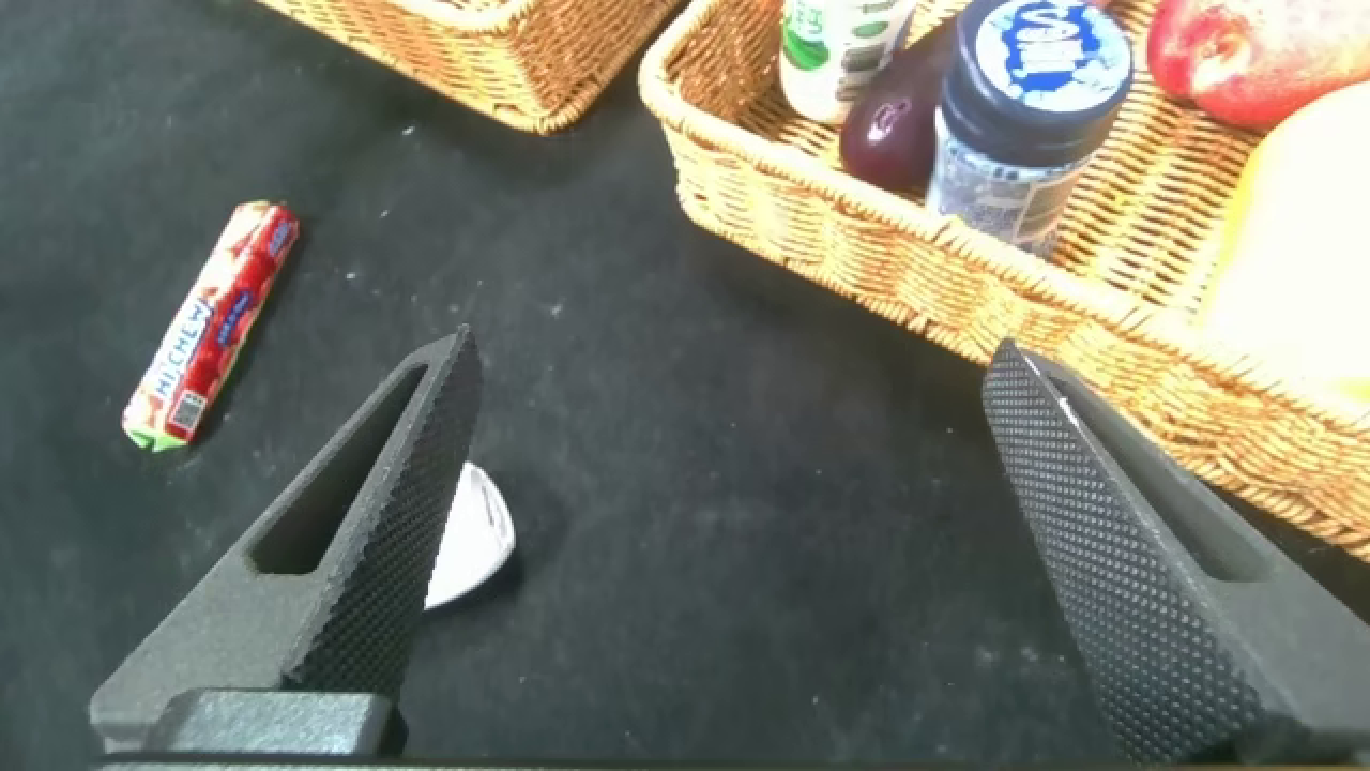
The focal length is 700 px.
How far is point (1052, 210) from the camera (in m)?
0.223
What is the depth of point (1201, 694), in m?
0.072
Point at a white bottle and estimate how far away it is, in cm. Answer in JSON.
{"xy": [844, 35], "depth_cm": 25.4}
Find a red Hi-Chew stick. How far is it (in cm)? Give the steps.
Location: (206, 335)
Opposite edges: (146, 447), (277, 206)
Span in the image = √((277 - 146)² + (447 - 206)²) = 274 px
Real span ≈ 13.2 cm
Depth = focal length × real span / span in the image = 700 × 13.2 / 274 = 33.7 cm
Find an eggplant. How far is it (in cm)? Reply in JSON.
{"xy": [887, 146], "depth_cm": 25.4}
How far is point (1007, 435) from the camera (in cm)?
11.9
